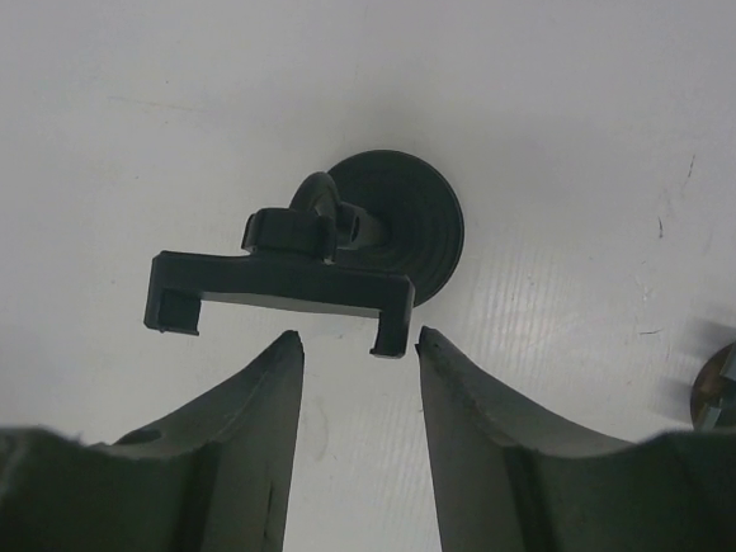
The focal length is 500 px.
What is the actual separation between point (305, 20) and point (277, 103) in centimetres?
6.0

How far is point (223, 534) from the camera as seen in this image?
6.9 cm

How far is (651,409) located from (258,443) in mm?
325

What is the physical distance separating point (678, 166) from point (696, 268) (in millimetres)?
67

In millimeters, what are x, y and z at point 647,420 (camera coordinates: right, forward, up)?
(188, 331, -97)

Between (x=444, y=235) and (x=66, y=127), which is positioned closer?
(x=444, y=235)

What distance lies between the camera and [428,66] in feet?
1.111

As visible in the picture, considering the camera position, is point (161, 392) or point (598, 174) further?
point (161, 392)

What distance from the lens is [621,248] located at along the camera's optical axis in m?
0.327

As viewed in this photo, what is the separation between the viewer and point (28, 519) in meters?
0.035

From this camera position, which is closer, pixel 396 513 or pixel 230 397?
pixel 230 397

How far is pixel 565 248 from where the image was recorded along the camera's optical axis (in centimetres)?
33.3

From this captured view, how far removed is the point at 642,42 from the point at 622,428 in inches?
10.01

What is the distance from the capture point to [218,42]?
0.360 metres

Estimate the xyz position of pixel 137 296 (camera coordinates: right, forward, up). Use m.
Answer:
(-0.179, 0.382, -0.016)

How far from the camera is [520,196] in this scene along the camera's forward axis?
33.5 cm

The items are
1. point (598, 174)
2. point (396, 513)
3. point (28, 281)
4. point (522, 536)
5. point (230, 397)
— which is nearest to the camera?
point (522, 536)

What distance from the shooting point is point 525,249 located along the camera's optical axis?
0.336 m

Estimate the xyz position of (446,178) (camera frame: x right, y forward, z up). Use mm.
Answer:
(54, 342, 67)

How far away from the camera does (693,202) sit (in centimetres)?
31.9

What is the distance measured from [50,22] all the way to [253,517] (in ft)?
1.450

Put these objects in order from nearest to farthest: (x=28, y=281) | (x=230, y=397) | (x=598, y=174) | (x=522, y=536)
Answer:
(x=522, y=536) < (x=230, y=397) < (x=598, y=174) < (x=28, y=281)

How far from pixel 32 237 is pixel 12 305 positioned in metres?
0.059
